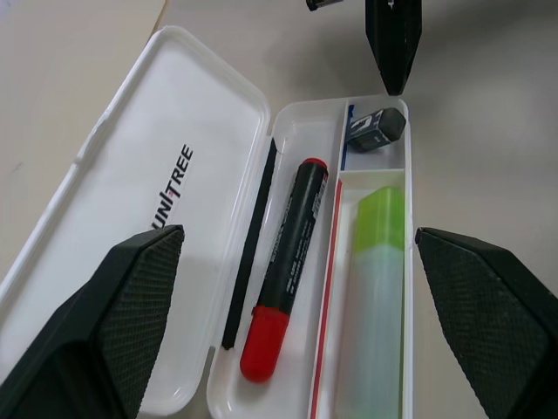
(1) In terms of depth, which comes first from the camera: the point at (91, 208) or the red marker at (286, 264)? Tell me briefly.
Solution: That's the point at (91, 208).
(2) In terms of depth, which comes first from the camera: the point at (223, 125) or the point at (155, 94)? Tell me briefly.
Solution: That's the point at (155, 94).
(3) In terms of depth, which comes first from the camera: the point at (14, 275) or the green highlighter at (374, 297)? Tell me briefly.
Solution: That's the point at (14, 275).
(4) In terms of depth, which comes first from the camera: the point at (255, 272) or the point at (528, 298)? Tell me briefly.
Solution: That's the point at (528, 298).
